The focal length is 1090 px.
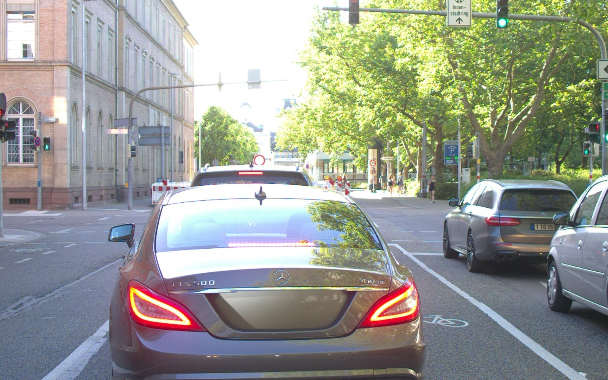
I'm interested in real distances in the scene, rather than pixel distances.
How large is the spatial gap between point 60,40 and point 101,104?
5.90 metres

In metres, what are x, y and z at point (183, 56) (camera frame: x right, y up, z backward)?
(-8.72, 9.47, -79.76)

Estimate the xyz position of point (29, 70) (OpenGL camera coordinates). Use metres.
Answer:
(-11.11, 4.70, -44.31)

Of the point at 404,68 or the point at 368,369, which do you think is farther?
the point at 404,68

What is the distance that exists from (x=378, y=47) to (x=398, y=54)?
4.25 feet

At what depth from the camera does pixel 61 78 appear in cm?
4436

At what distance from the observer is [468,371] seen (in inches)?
335

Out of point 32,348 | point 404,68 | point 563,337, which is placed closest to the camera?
point 32,348

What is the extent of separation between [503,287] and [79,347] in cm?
716

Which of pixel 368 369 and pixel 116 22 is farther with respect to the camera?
pixel 116 22

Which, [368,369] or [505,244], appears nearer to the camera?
[368,369]

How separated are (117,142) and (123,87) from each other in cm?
314

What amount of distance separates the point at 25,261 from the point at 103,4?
107 ft

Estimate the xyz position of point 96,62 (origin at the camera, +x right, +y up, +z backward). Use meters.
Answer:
(-9.40, 5.62, -49.61)

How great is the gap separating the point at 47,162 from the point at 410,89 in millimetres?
27612

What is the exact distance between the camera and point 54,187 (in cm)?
4438

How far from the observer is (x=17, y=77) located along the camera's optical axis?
44.4 m

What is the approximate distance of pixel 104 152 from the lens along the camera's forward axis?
50.4 metres

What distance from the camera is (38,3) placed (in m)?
44.5

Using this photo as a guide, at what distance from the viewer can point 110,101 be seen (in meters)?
51.9

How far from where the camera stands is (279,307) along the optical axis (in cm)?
575

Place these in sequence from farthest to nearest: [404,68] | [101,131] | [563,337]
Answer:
[404,68] → [101,131] → [563,337]

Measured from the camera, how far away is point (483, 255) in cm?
1675
